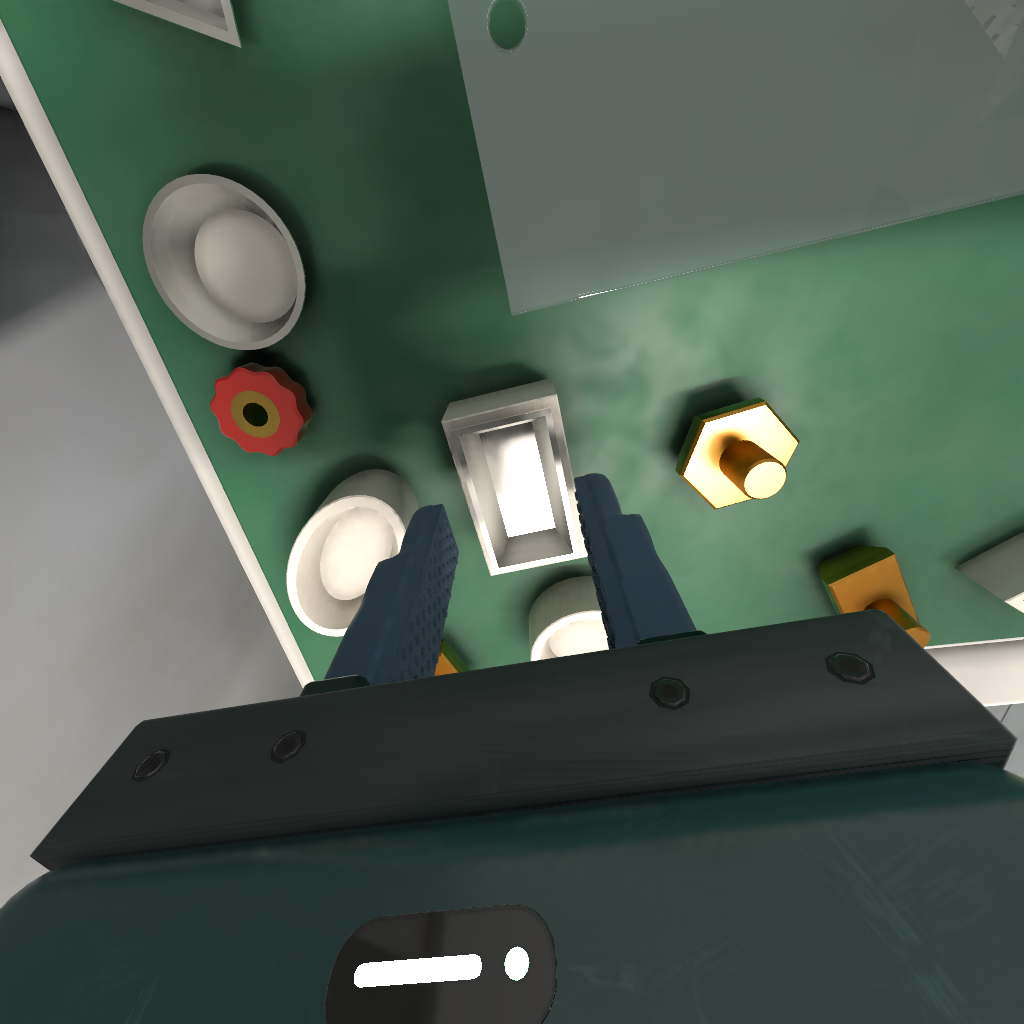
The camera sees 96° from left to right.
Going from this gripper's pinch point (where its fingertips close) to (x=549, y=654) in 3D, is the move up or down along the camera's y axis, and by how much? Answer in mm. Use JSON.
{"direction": "down", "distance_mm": 67}

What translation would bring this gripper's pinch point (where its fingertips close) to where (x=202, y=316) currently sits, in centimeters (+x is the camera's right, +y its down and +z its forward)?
(-10.5, -6.7, 0.2)

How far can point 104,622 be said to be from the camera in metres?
0.731

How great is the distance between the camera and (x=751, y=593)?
0.223 meters

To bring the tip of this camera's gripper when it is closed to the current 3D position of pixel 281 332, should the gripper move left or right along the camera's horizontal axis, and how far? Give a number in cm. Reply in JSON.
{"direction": "left", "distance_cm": 7.7}

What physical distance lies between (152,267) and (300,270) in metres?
0.046

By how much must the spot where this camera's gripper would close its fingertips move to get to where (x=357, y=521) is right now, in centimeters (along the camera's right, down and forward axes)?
(-6.4, 0.3, 3.6)

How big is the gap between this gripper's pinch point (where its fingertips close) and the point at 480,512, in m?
0.021

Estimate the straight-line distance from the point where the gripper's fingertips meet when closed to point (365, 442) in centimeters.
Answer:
7.5

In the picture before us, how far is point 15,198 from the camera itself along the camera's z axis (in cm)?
67.3

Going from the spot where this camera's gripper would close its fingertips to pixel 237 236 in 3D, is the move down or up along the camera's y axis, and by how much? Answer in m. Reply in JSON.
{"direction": "up", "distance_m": 0.092}

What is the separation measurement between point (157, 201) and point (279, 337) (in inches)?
1.83

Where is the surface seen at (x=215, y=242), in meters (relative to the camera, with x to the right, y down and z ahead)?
(-0.098, -0.089, 0.152)

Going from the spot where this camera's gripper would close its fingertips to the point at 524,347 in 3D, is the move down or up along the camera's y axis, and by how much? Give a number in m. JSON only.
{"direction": "up", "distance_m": 0.062}

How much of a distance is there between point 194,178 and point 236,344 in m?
0.046

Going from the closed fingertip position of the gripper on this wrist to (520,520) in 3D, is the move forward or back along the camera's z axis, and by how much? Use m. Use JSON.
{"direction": "forward", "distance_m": 0.034}

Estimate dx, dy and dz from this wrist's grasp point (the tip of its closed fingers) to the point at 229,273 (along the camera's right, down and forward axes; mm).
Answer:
(-97, -82, 4)

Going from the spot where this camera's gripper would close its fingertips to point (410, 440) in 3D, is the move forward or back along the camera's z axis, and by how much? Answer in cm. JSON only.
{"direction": "forward", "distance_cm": 3.3}

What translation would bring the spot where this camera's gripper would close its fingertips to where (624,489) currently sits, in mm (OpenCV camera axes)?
(48, -11, 44)

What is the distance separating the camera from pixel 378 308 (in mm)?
163
